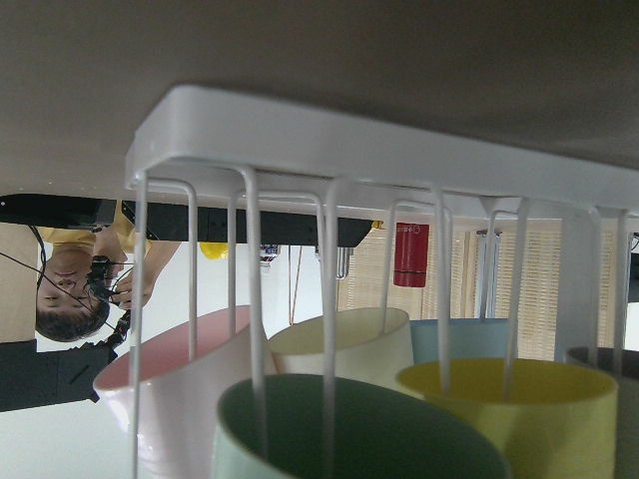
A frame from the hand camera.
Which is closer: the spot at pixel column 38, row 140, the spot at pixel column 446, row 213?
Answer: spot at pixel column 38, row 140
which one closer to camera, the spot at pixel column 449, row 215 or the spot at pixel column 371, row 146?
Answer: spot at pixel column 371, row 146
Depth order question: does the spot at pixel column 292, row 329 come after the spot at pixel column 457, row 71 going away from the camera?
Answer: Yes
Estimate how far the spot at pixel column 449, row 215 lies from the spot at pixel column 292, row 329 in the physical scene. Give it in cm. Leave out the unit.
Answer: 11.1
distance from camera to the spot at pixel column 107, row 18, in cm? Leave out the unit.
Answer: 6.6
